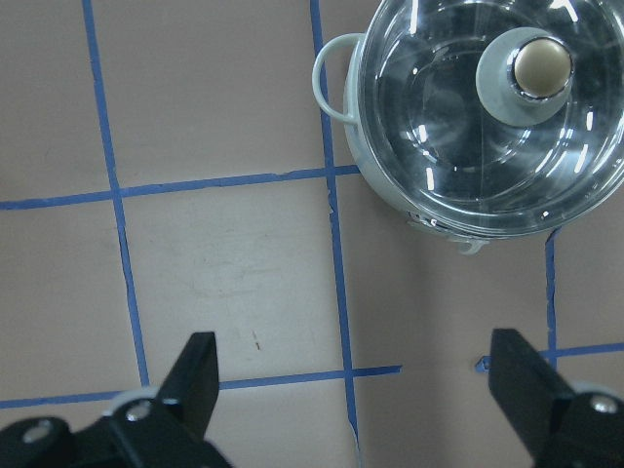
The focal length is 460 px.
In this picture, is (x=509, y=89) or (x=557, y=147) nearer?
(x=509, y=89)

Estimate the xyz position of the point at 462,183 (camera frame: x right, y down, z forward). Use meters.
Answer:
(0.143, -0.049, 0.459)

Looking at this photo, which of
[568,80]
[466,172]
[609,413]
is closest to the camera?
[609,413]

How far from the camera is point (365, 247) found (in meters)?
0.51

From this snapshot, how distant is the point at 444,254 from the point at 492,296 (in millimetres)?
75

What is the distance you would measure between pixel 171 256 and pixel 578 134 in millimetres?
429

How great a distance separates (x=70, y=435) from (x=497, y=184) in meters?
0.43

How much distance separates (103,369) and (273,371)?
0.650 ft

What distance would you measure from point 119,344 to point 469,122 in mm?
457

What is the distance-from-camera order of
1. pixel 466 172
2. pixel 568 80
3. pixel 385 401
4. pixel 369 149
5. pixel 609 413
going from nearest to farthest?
pixel 609 413 < pixel 568 80 < pixel 369 149 < pixel 466 172 < pixel 385 401

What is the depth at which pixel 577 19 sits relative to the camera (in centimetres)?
38.9

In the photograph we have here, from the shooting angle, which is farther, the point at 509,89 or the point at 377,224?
the point at 377,224

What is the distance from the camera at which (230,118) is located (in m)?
0.49

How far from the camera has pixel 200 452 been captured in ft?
0.26

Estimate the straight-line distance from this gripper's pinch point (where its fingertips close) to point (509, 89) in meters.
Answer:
0.24

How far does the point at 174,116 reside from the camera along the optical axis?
493 millimetres

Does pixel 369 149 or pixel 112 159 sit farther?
pixel 112 159

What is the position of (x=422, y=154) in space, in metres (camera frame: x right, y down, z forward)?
(0.104, -0.079, 0.461)

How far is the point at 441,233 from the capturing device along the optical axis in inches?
15.92

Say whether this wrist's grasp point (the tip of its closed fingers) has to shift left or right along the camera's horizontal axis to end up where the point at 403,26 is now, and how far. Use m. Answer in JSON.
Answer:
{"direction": "right", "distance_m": 0.058}

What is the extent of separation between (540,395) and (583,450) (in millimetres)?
32

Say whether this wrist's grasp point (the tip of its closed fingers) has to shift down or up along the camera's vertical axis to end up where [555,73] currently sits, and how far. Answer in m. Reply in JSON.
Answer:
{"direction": "up", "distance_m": 0.144}

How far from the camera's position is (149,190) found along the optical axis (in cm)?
50.4

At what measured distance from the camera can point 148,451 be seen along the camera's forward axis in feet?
0.28

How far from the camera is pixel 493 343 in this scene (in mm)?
142

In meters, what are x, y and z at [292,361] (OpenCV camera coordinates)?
(-0.033, 0.150, 0.532)

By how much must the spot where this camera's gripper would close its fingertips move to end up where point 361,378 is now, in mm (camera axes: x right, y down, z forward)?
(37, 133, 376)
